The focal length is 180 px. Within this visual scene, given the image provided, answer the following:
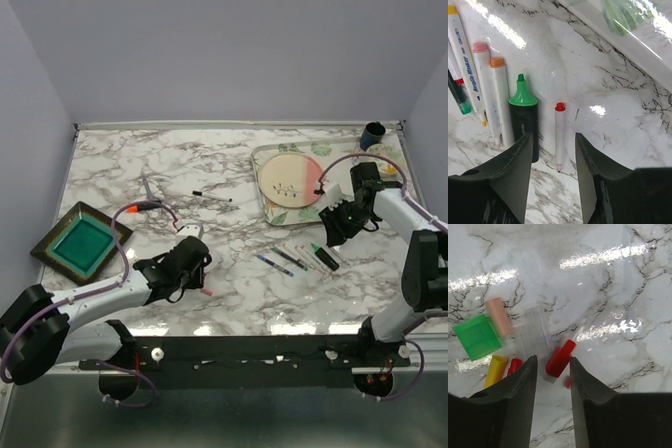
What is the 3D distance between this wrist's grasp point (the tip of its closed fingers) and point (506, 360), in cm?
4.2

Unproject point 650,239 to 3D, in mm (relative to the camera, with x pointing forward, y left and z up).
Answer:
(161, -80, 86)

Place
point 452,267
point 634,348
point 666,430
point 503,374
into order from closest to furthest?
point 666,430
point 452,267
point 503,374
point 634,348

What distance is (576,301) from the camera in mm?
161

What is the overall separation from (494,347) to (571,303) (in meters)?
0.074

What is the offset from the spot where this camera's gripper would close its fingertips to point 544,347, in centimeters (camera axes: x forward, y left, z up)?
(1.4, 0.9, 1.0)

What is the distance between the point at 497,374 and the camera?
15.3 cm

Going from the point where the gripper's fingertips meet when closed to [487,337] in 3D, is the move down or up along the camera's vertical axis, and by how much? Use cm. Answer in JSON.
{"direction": "up", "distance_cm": 1.9}

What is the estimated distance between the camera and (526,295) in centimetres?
15.3

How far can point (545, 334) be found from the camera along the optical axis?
0.158 m

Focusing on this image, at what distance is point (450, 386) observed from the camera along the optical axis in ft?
0.517

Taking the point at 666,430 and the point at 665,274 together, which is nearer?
the point at 666,430

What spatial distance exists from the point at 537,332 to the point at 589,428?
0.361 feet

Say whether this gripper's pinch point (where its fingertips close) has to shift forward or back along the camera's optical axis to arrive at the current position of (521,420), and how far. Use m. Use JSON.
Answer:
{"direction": "back", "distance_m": 0.059}

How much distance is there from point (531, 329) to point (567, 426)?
0.109 metres

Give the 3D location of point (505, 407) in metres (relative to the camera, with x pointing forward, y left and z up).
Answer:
(0.067, 0.020, -0.026)

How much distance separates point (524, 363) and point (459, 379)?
2.86 inches

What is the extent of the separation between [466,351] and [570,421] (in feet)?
0.399

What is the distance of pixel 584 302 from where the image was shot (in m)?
0.163

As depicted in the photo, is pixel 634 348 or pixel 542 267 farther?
pixel 634 348

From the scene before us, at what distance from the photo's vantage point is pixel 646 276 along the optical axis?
6.60 inches

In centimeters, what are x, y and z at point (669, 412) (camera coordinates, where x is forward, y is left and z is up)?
(3.2, -1.9, -1.4)

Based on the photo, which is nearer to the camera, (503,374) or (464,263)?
(464,263)

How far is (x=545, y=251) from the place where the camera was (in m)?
0.148

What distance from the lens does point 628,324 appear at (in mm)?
175

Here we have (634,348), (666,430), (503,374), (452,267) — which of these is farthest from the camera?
(634,348)

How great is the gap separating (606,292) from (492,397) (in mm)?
132
